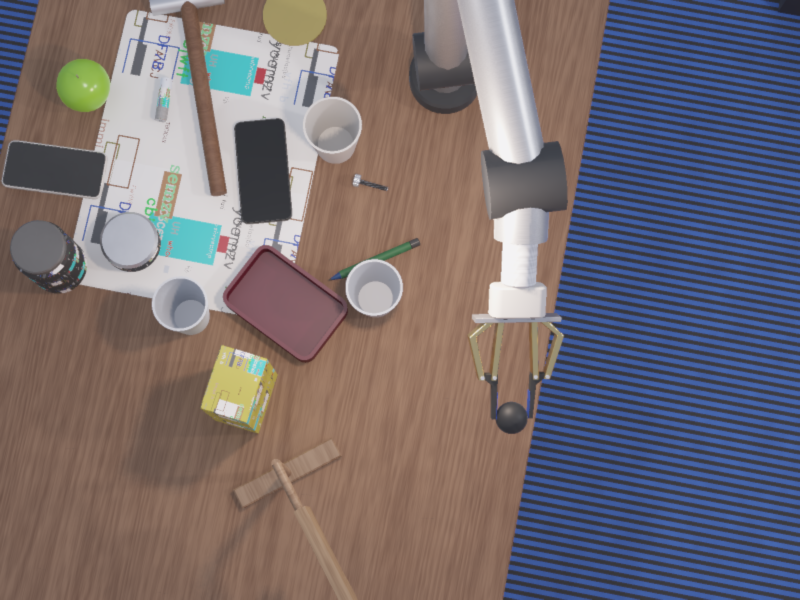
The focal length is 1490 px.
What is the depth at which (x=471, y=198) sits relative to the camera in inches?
87.42

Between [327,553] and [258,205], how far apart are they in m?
0.56

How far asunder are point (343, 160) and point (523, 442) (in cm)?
49.3

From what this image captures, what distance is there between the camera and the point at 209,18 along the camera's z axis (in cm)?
227.3

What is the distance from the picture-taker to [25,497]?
7.036 ft

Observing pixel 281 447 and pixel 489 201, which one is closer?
pixel 489 201

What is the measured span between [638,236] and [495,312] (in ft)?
4.44

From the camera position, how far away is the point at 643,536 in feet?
9.71

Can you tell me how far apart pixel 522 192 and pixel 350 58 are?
0.63 m

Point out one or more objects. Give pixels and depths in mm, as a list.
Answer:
- box [239, 389]: 2004 mm

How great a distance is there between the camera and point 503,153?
5.639 feet

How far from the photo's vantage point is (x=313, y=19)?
7.436 ft

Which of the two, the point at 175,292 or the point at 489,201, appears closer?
the point at 489,201

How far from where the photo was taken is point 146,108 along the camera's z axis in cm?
224.7

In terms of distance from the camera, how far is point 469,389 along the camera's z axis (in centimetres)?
216.9

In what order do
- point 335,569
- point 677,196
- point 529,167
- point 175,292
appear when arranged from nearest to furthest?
point 529,167, point 335,569, point 175,292, point 677,196

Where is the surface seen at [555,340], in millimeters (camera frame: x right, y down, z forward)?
(188, 49, 1807)

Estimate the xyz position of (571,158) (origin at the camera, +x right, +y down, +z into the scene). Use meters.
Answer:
(0.257, -0.212, 2.231)
